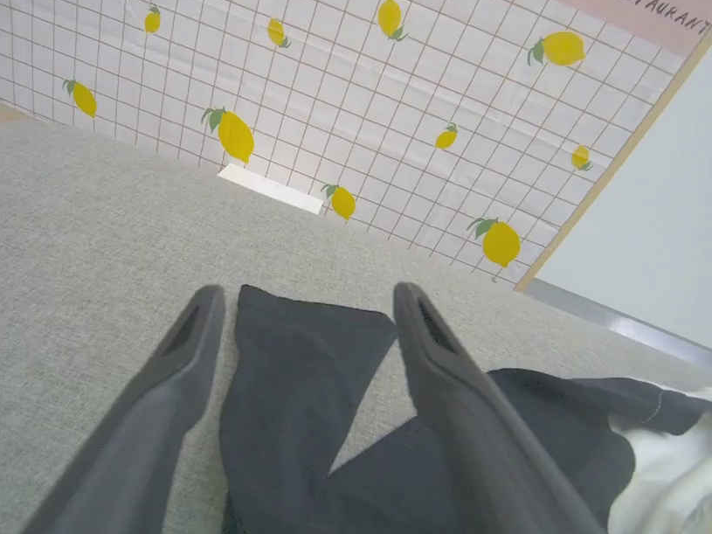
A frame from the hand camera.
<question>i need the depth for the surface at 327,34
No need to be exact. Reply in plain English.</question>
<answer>Measured from the camera, the surface at 327,34 is 0.72 m away.</answer>
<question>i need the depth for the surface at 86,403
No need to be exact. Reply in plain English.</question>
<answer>Measured from the camera, the surface at 86,403 is 0.17 m away.</answer>
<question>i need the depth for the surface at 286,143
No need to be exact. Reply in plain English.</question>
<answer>Measured from the camera, the surface at 286,143 is 0.83 m away.</answer>
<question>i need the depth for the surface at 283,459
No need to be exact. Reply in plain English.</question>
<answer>Measured from the camera, the surface at 283,459 is 0.19 m away.</answer>
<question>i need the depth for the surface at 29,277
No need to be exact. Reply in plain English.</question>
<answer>Measured from the camera, the surface at 29,277 is 0.21 m away.</answer>
